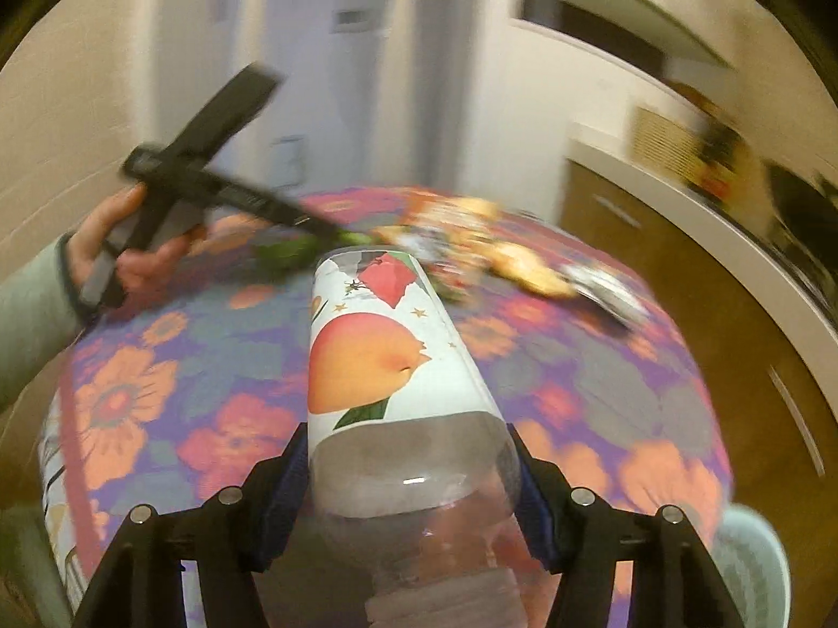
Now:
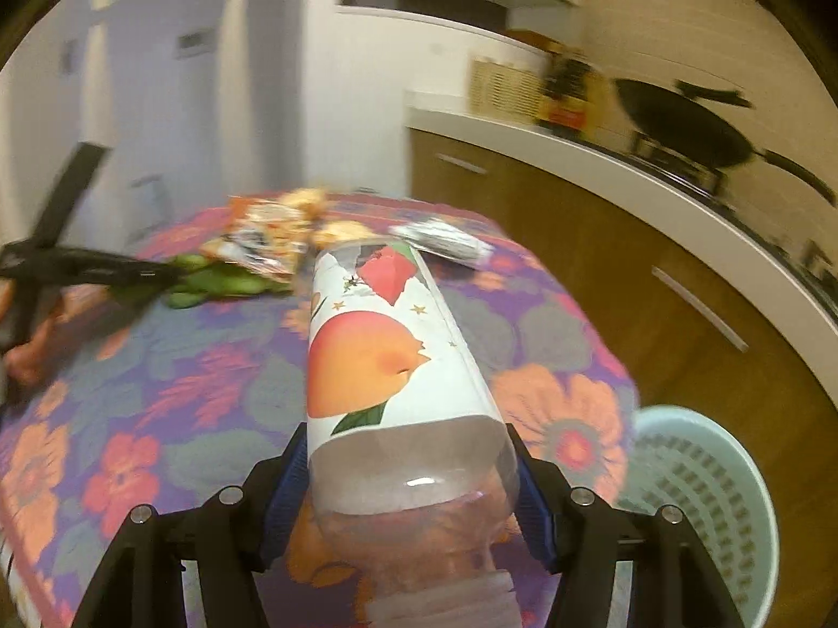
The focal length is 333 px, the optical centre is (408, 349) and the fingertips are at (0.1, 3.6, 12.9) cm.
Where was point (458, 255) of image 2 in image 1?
[622, 313]
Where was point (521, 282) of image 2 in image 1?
[667, 355]
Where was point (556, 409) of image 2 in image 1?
[677, 490]
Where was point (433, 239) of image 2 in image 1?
[604, 291]
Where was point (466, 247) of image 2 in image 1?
[628, 306]
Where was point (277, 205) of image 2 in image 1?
[455, 209]
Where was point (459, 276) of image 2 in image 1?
[617, 334]
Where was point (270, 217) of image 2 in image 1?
[450, 220]
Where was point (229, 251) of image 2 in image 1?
[409, 242]
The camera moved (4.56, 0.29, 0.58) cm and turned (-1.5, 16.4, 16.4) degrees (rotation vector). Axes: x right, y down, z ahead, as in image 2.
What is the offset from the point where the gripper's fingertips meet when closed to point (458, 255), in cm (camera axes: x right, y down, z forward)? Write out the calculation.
Same point in image 1: (622, 313)
Lens distortion: too large to triangulate
Depth ≈ 25.5 cm
Right of the camera ≈ 4.0 cm
Down from the camera ≈ -7.5 cm
From the fingertips = (right, down, depth) - fingertips = (4.0, -7.5, 25.5) - (0.1, 3.6, 12.9) = (3.9, -11.1, 12.6) cm
Is that point where the fingertips would close? no
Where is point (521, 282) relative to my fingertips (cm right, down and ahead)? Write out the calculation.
Same point in image 1: (667, 355)
Lens distortion: too large to triangulate
Depth ≈ 25.7 cm
Right of the camera ≈ 9.2 cm
Down from the camera ≈ -5.5 cm
From the fingertips = (right, down, depth) - fingertips = (9.2, -5.5, 25.7) - (0.1, 3.6, 12.9) = (9.1, -9.1, 12.8) cm
Is that point where the fingertips would close? no
